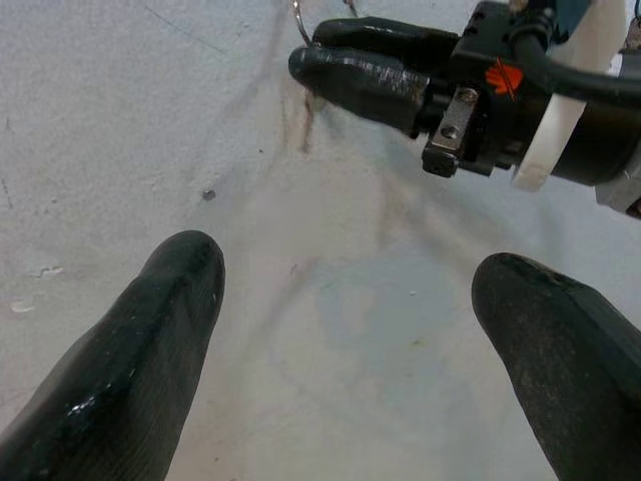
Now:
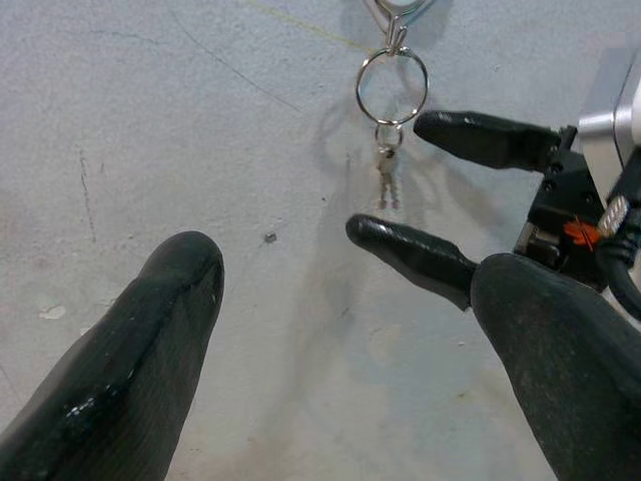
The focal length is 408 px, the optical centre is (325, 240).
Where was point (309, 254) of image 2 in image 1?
[252, 209]
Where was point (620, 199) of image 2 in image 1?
moved
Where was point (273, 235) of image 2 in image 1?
[212, 192]
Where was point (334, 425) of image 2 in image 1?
[293, 381]
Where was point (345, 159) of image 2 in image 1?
[279, 106]
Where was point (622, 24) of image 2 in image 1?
out of view
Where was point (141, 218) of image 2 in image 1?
[63, 180]
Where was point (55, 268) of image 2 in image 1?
out of view
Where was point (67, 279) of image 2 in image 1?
out of view
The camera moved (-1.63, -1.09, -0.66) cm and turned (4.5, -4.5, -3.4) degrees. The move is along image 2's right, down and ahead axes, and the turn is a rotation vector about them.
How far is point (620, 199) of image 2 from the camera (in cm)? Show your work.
Match in image 1: it moved, so can't triangulate
Estimated depth ≈ 12.7 cm
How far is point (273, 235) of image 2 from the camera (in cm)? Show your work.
Match in image 1: (212, 192)
Lens distortion: small
Without the rotation = (212, 192) rotated by (-4.5, 4.5, 3.4) degrees = (248, 219)
Parallax in x = 248 - 273 = -25 px
Pixels from centre = 248 - 325 = -77 px
Depth = (focal length * move right - pixels from centre * move ahead) / parallax = (408 * (-1.63) - (-77) * (-0.66)) / (-25) = (-665.04 - 50.82) / (-25) = -715.86 / (-25) = 28.6 cm
